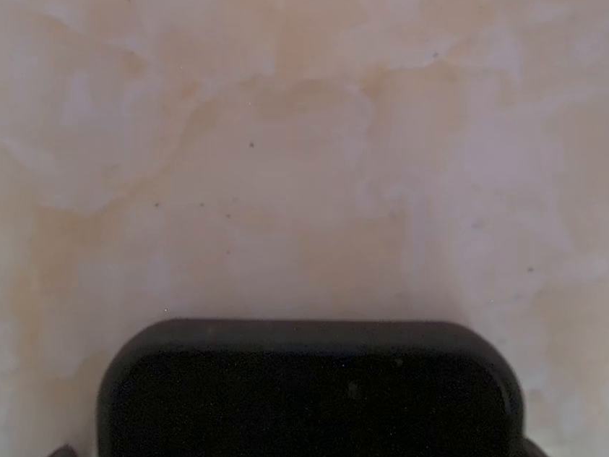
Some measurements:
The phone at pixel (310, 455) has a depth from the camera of 0.091 metres.
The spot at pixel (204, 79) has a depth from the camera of 0.088 metres.
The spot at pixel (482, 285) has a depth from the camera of 0.096 metres.
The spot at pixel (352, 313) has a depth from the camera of 0.096 metres.
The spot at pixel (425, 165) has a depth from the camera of 0.092 metres.
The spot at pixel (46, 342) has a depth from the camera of 0.095 metres.
